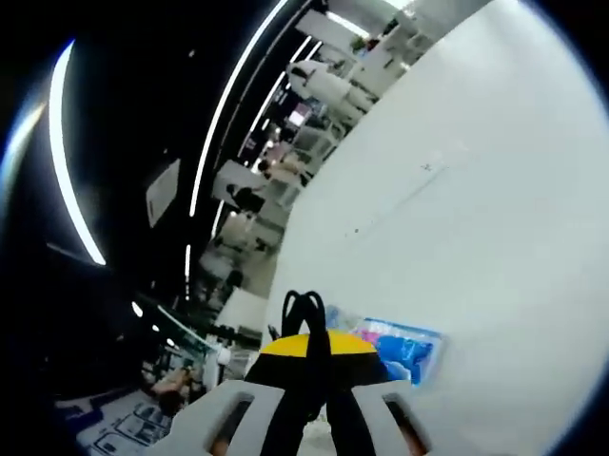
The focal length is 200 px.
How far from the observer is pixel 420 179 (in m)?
0.320

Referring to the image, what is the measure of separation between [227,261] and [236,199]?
2.501m

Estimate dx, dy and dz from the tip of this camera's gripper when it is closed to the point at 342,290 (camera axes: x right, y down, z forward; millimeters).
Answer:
(42, 51, 268)

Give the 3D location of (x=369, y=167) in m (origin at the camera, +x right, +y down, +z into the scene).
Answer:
(0.148, -0.192, 0.514)

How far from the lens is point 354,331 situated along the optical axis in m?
0.287

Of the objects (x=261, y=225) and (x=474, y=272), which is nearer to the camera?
(x=474, y=272)

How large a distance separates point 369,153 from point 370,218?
0.839 feet

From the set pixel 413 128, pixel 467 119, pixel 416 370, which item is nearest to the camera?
pixel 416 370

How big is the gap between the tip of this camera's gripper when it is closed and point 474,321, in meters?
0.161

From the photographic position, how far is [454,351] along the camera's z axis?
153mm

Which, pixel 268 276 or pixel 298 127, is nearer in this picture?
pixel 298 127

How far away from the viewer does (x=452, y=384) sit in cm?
13.1

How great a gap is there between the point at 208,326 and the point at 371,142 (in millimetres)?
880

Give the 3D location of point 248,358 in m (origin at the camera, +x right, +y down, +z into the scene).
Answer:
(-0.127, 0.230, 0.319)

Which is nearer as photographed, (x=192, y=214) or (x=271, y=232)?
(x=271, y=232)

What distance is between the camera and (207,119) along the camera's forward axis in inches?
125.22

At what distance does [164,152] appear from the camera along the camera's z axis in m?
2.242

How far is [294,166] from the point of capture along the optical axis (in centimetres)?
290.1

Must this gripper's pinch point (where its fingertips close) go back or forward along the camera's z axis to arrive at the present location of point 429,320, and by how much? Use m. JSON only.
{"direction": "forward", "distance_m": 0.074}

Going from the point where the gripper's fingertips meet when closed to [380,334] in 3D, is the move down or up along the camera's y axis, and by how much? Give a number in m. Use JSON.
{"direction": "down", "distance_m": 0.071}

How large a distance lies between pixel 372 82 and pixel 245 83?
340.3 cm

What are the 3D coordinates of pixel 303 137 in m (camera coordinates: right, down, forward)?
(-0.161, -1.300, 2.367)

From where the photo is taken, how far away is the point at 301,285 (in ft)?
1.907

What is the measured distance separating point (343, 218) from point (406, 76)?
2.111 feet

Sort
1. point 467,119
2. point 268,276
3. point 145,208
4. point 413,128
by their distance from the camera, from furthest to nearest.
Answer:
point 268,276, point 145,208, point 413,128, point 467,119

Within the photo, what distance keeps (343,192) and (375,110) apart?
1.336 feet

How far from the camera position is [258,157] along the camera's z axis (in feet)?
10.899
